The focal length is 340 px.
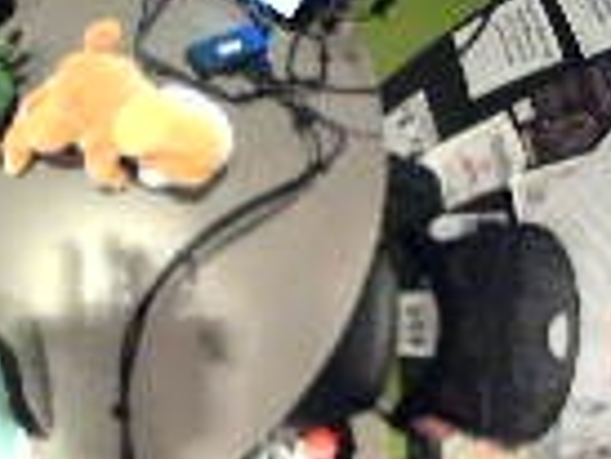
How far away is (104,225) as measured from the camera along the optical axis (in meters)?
0.279

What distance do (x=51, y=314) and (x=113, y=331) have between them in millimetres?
61

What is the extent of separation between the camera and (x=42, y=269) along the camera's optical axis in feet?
0.799

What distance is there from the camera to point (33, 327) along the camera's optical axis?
226mm

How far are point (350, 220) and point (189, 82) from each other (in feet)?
0.775

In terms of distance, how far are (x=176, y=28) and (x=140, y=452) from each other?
472 mm

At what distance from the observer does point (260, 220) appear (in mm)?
348

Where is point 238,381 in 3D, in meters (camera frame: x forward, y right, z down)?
(0.297, -0.061, 0.144)

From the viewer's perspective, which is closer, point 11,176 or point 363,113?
point 11,176

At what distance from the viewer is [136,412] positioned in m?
0.251

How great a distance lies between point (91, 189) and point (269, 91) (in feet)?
0.728

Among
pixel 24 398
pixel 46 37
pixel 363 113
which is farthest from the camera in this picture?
pixel 363 113

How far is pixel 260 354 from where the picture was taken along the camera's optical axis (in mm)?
313

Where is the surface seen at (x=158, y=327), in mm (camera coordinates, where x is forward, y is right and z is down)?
(280, -134, 88)

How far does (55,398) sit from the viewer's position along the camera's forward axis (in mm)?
218

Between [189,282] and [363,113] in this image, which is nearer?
[189,282]

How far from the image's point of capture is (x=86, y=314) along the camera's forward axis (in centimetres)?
25.2

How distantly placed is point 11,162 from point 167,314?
0.204 meters

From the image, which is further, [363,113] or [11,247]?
[363,113]

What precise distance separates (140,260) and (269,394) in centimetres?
18.2

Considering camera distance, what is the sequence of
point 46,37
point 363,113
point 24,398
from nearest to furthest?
point 24,398 → point 46,37 → point 363,113

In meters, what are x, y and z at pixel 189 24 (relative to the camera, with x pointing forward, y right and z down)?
(0.375, -0.130, -0.262)

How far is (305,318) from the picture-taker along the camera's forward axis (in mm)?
344
